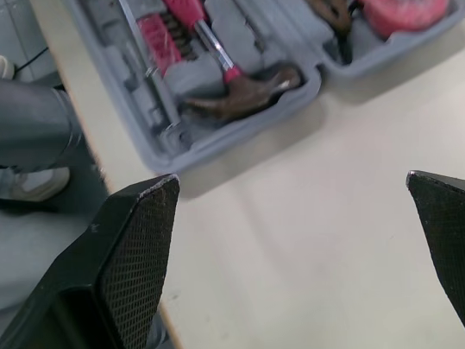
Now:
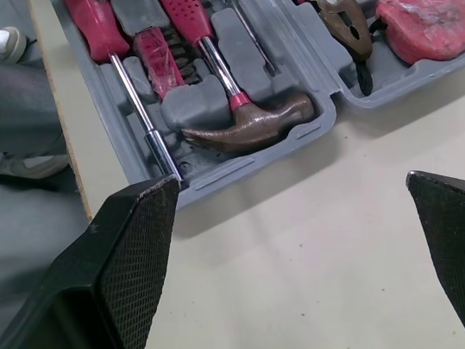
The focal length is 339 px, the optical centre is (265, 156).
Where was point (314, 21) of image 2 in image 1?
[297, 2]
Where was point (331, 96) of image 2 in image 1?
[316, 67]
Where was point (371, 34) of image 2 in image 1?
[350, 12]
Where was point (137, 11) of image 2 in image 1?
[137, 1]
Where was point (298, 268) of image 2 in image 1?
[292, 220]
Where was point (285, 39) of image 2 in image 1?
[273, 18]
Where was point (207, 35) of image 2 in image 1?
[201, 19]
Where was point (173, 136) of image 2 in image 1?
[175, 108]
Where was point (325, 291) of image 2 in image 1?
[317, 239]
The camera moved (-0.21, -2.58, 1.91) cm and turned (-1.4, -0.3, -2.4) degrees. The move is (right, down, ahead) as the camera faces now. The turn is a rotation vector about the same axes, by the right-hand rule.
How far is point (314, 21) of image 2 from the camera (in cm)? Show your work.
In image 1: (297, 2)
Lens distortion: small
With the camera's turn undone = (297, 2) rotated by (1.4, 0.3, 2.4) degrees = (306, -7)
Disparity in y = -7 − 21 = -28 px
Pixels from centre = -7 − 156 = -163 px
Depth = (focal length × move down − pixels from centre × move ahead) / disparity = (339 × (-2.58) − (-163) × 1.91) / (-28) = (-874.62 − (-311.33)) / (-28) = -563.29 / (-28) = 20.1 cm
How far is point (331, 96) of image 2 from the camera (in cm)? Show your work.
In image 1: (316, 67)
Lens distortion: small
With the camera's turn undone = (316, 67) rotated by (1.4, 0.3, 2.4) degrees = (322, 60)
Disparity in y = 60 − 96 = -36 px
Pixels from centre = 60 − 156 = -96 px
Depth = (focal length × move down − pixels from centre × move ahead) / disparity = (339 × (-2.58) − (-96) × 1.91) / (-36) = (-874.62 − (-183.36)) / (-36) = -691.26 / (-36) = 19.2 cm
